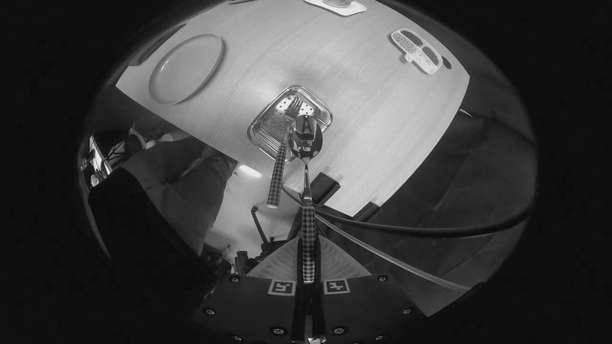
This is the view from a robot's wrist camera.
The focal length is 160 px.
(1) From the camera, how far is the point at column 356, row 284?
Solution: approximately 6.0 cm
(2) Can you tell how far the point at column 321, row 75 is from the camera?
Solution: approximately 22.7 cm
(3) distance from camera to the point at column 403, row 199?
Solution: approximately 49.5 cm
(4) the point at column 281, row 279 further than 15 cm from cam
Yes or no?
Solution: no
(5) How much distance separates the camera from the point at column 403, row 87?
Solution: approximately 23.8 cm
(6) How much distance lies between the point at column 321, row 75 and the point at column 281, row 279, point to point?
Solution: approximately 32.5 cm
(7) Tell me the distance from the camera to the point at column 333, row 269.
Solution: approximately 8.2 cm
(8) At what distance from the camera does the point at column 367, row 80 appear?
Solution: approximately 23.3 cm
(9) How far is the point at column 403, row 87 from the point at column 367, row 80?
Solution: approximately 9.2 cm
